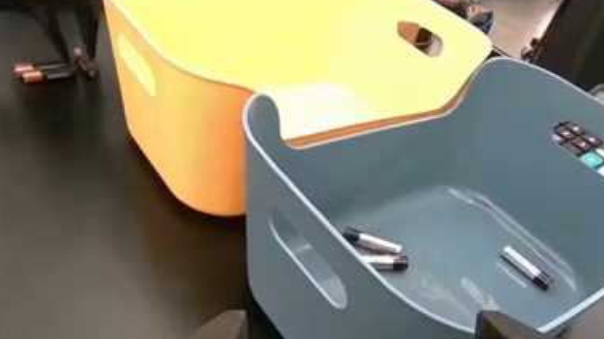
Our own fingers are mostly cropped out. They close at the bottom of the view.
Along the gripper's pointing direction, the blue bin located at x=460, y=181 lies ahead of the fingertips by 343 millimeters.
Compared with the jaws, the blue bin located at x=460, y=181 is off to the right.
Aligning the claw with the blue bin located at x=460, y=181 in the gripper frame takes 121 millimeters right and 50 millimeters down.
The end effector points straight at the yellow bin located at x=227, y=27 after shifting 84 millimeters left and 76 millimeters up.
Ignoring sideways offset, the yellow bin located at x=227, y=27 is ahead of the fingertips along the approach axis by 408 millimeters.
